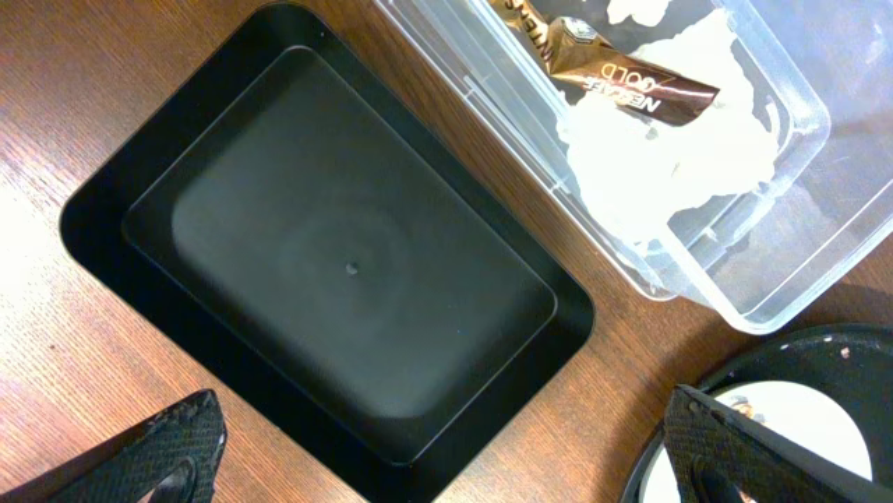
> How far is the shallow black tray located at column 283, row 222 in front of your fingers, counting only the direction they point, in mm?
199mm
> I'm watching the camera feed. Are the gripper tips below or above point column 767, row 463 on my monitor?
above
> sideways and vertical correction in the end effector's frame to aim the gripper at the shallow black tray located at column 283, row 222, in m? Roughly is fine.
left: 0.11m, then down: 0.04m
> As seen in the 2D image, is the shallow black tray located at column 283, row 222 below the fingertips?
no
